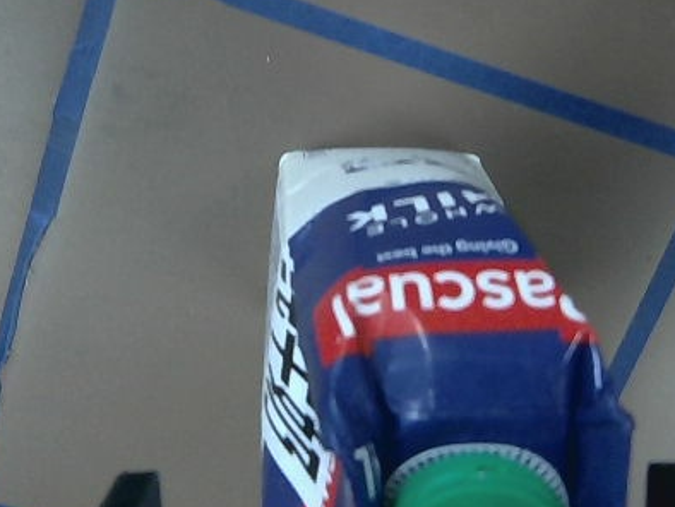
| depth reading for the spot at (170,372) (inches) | 12.7 |
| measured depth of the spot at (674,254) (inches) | 12.2 |
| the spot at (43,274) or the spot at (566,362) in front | spot at (566,362) |
